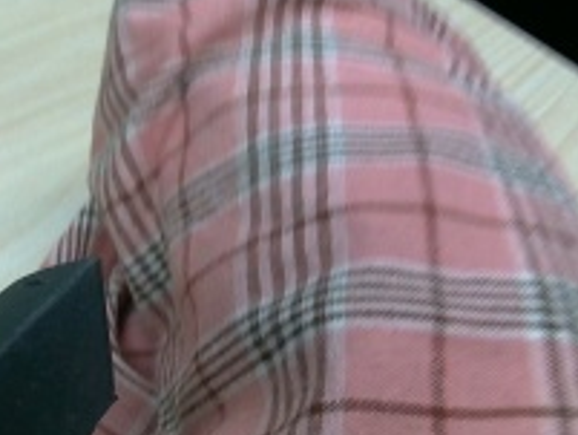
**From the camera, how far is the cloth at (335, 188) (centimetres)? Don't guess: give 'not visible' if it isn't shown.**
9.7 centimetres

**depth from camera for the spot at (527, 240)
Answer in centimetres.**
9.5 centimetres

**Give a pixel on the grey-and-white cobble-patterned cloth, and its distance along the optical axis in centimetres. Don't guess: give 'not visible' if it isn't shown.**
not visible

